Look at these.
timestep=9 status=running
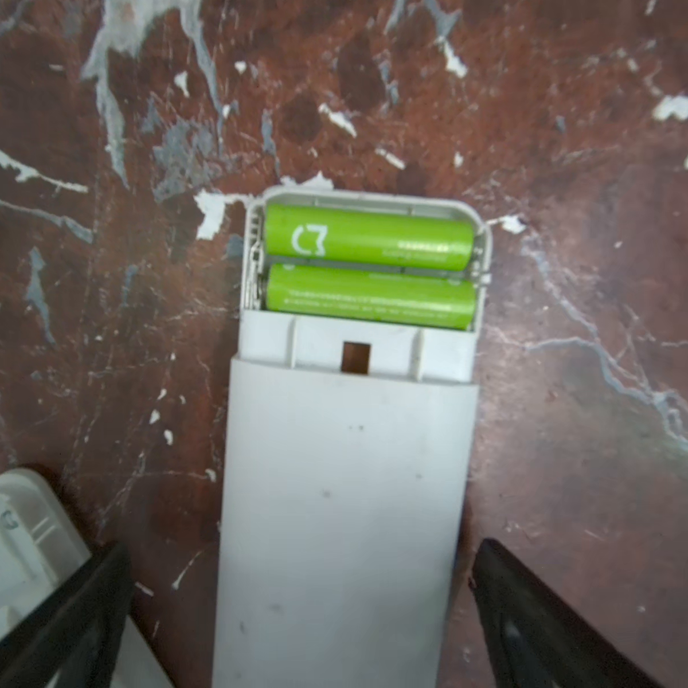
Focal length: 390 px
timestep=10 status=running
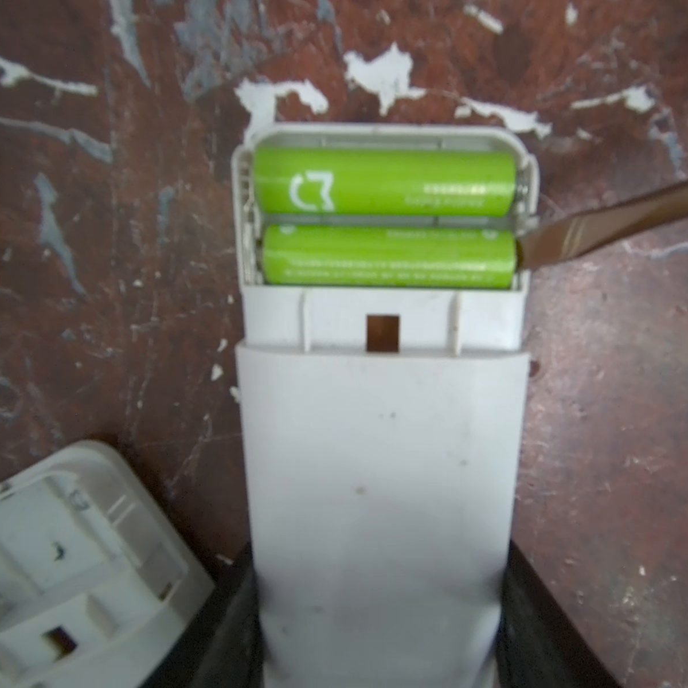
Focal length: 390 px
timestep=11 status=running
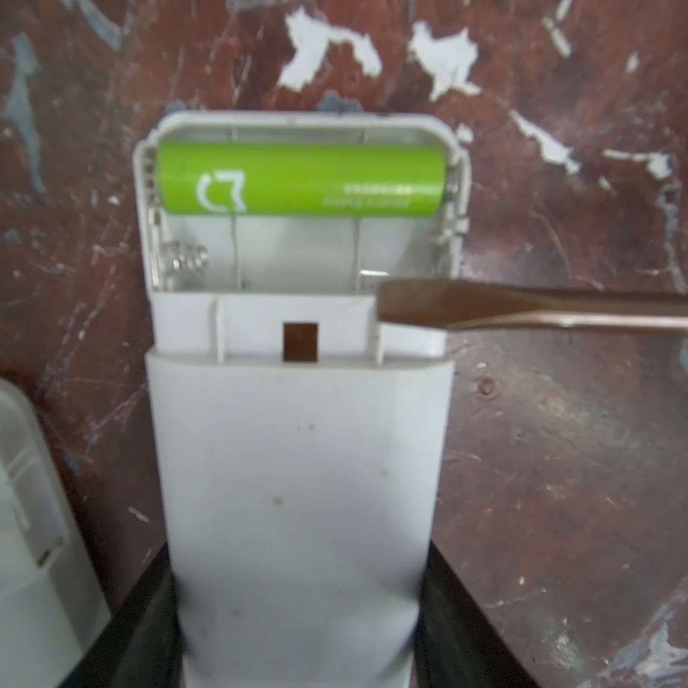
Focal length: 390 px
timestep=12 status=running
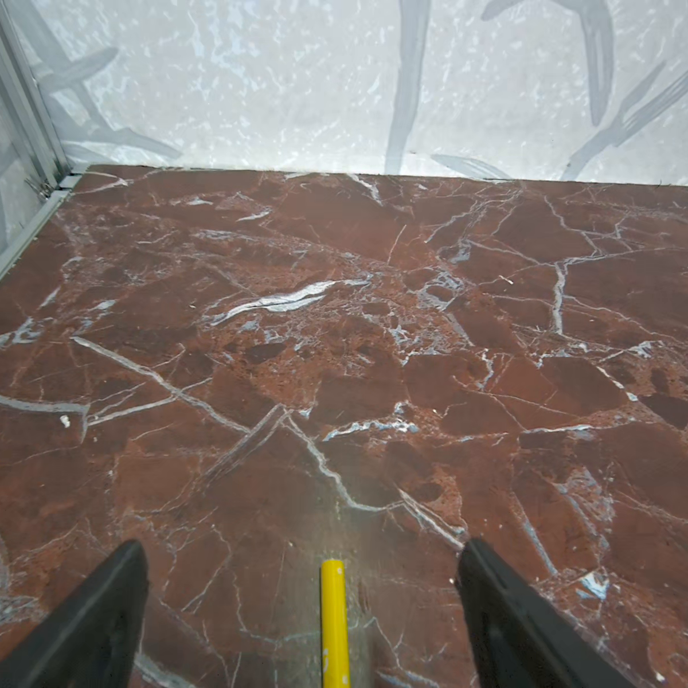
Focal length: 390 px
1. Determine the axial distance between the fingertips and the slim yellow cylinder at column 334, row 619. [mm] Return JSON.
{"answer_mm": 32}
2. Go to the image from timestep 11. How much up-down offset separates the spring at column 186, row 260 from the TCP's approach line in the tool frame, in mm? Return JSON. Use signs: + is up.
{"up_mm": 70}
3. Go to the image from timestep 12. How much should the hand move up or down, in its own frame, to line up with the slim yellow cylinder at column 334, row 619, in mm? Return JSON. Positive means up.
{"up_mm": -78}
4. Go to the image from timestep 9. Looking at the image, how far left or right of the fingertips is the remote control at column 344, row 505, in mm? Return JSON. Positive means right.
{"right_mm": 9}
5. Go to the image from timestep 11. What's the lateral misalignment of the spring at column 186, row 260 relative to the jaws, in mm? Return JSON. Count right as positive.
{"right_mm": -19}
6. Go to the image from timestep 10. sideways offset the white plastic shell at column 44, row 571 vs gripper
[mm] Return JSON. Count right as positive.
{"right_mm": -81}
